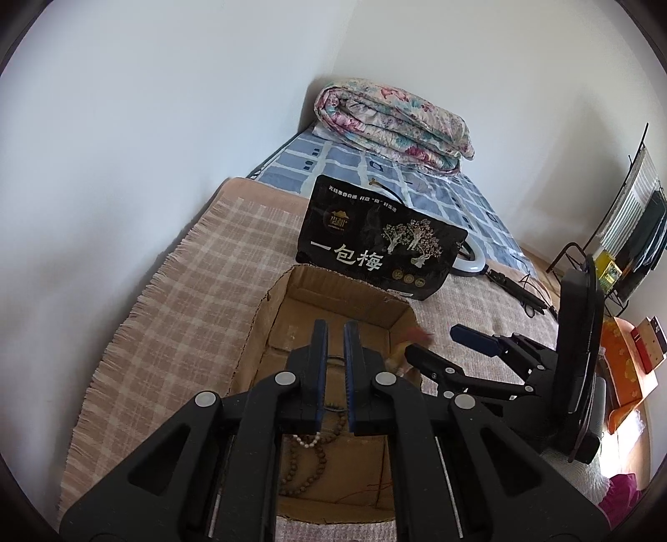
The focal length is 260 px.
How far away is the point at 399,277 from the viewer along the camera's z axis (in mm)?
387

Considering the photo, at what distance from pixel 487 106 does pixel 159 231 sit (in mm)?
1757

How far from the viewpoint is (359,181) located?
0.76 m

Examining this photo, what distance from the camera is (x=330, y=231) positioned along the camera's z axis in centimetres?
36.0

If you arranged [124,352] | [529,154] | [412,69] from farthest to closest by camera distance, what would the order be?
[529,154] > [412,69] > [124,352]

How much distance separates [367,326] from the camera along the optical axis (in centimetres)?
34.3

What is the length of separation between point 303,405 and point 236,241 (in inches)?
14.32

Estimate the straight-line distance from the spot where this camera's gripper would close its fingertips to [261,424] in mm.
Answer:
78

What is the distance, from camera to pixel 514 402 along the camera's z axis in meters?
0.11

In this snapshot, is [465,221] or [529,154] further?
[529,154]

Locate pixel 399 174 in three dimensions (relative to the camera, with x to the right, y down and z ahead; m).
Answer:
(0.256, -0.349, 0.950)

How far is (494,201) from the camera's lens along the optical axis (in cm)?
158.7

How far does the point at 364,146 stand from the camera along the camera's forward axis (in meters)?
1.02

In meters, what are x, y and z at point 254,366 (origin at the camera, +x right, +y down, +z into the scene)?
(-0.082, 0.108, 0.242)

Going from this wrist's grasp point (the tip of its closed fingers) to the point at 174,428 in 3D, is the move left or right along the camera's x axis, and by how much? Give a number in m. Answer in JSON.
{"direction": "left", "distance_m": 0.044}

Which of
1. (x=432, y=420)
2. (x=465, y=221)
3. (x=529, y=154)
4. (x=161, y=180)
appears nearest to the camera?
(x=432, y=420)

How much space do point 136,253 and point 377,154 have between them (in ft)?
3.34

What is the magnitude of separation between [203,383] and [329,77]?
1.52 meters

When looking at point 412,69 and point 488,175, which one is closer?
point 412,69

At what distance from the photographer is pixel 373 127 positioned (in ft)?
3.20

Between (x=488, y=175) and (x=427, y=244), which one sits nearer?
(x=427, y=244)

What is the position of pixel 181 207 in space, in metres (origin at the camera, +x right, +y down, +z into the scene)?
(-0.243, -0.087, 0.350)

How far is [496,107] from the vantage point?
1.16m

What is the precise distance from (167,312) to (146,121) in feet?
0.75

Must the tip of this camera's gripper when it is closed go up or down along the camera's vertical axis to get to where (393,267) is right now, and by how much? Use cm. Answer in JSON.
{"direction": "up", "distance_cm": 2.8}

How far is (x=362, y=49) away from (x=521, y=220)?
169.0cm

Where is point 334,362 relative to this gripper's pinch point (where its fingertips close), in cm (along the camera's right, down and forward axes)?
(0.1, 8.2, 15.3)
